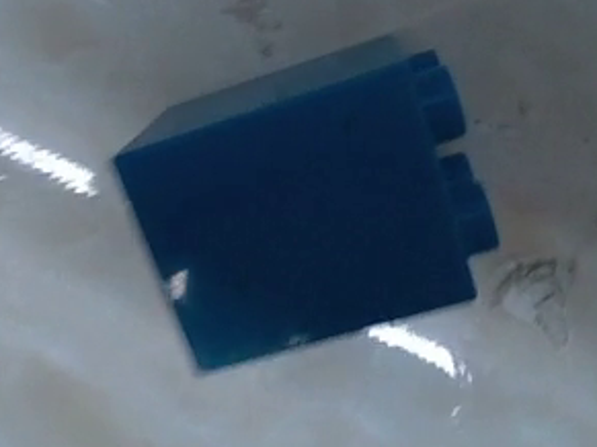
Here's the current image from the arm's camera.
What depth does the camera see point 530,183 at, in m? 0.129 meters.
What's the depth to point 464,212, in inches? 4.0 inches.
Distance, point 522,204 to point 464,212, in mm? 31 millimeters.
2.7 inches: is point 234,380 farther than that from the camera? Yep.
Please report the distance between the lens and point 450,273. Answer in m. 0.100 meters.
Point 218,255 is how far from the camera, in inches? 4.0 inches.
